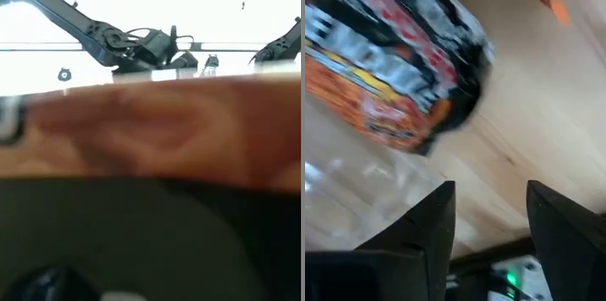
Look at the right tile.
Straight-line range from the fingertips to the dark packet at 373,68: 0.089 meters.
